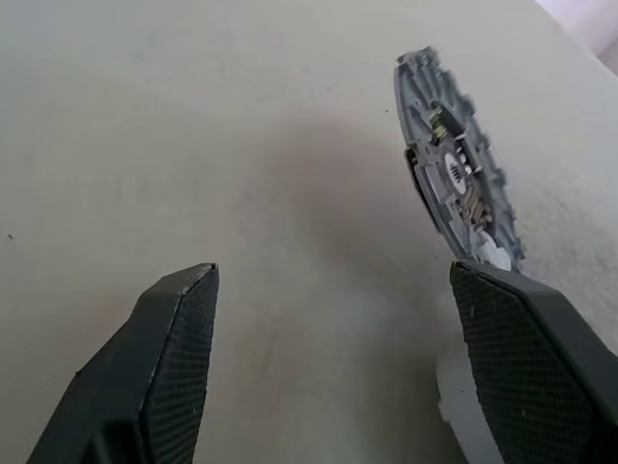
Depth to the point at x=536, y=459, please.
7.0 centimeters
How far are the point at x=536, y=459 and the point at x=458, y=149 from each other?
11.9 centimeters
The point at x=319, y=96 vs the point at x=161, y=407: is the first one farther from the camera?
yes
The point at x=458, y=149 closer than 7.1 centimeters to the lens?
no
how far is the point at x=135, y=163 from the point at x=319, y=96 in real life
10.7 centimeters
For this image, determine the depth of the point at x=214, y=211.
15.4 centimeters
